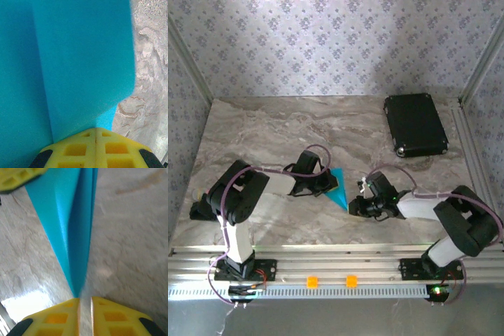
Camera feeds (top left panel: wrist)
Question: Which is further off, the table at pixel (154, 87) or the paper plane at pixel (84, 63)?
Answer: the table

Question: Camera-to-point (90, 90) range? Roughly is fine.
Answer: 0.08m

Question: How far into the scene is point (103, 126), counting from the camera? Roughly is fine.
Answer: 0.10m

